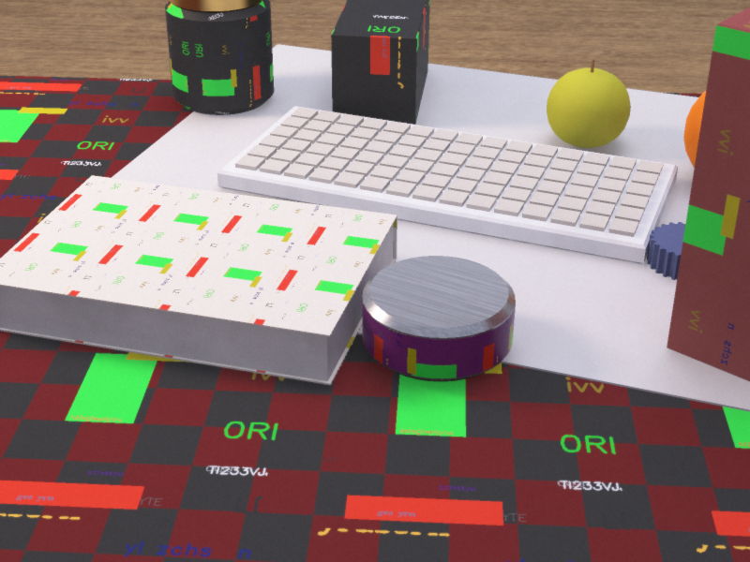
Operator: How far does the camera sit from the can near (438,317), in cm? Roughly is fine. Digits only.
Robot: 64
Operator: I need to know if the book near (198,276) is closer than 100 cm to the camera.
Robot: yes
Operator: Please report the distance between the lens and the box near (381,59). Give it in cm. Roughly is fine. Digits only.
Robot: 92
Operator: What's the distance from my viewpoint to the spot at (721,227), in cm? Roughly is fine. Digits only.
Robot: 62
Operator: I need the actual distance from the spot at (482,233) to the book near (198,276), not the on-screen one. Give it in cm. Roughly is fine. Digits only.
Robot: 20
Operator: Give the depth of the keyboard near (459,181) relative to the camera. Give it in cm. Roughly is fine. Digits only.
Robot: 82
Operator: How far does the spot at (130,269) lie from the point of view of this shot, in cm? Roughly is fine. Digits only.
Robot: 69
